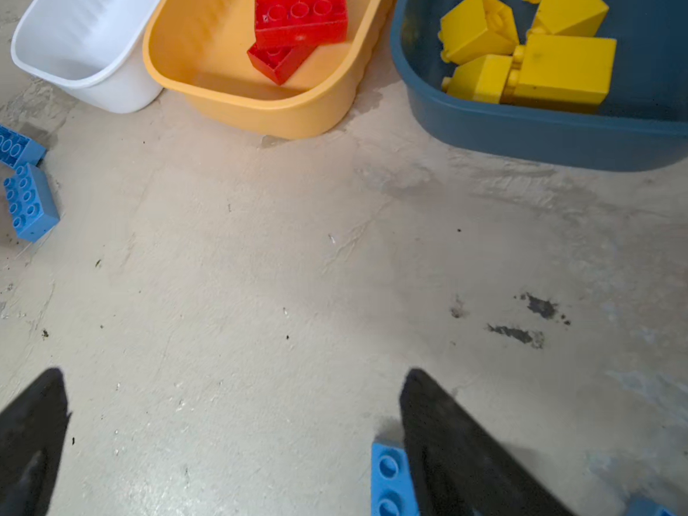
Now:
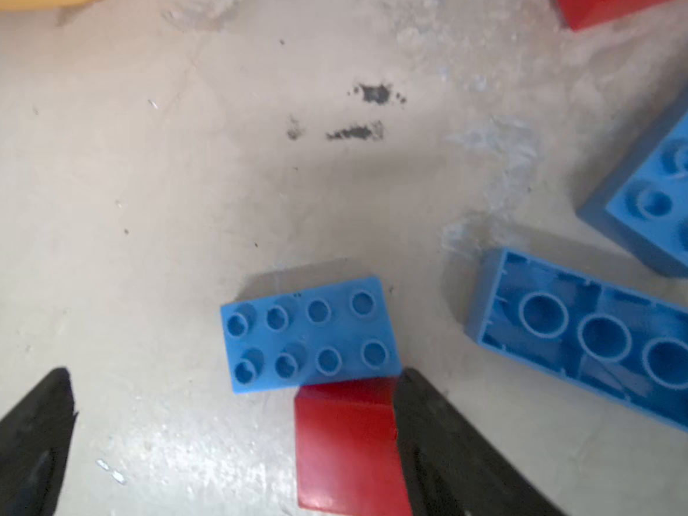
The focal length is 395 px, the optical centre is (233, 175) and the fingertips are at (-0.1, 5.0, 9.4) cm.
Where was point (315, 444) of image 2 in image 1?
out of view
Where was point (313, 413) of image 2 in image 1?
out of view
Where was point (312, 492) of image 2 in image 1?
out of view
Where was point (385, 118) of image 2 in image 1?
[547, 332]
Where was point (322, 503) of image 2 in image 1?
out of view
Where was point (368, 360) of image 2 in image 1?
out of view
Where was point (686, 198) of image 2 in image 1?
out of view
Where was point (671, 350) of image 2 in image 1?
out of view
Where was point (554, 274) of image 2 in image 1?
out of view
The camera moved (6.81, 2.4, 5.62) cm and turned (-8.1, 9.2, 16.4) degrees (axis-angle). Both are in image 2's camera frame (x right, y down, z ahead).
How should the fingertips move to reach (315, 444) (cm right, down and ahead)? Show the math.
Same point in image 1: out of view, so can't triangulate
Depth ≈ 13.0 cm
Right of the camera ≈ 2.7 cm
Down from the camera ≈ 8.3 cm
Offset = (right, down, depth) - fingertips = (2.7, 8.3, 13.0) - (-0.1, 5.0, 9.4) = (2.8, 3.3, 3.6) cm
Between the fingers? no
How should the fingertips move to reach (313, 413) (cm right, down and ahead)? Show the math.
Same point in image 1: out of view, so can't triangulate
Depth ≈ 13.2 cm
Right of the camera ≈ 2.7 cm
Down from the camera ≈ 7.4 cm
Offset = (right, down, depth) - fingertips = (2.7, 7.4, 13.2) - (-0.1, 5.0, 9.4) = (2.8, 2.4, 3.8) cm
Between the fingers? no
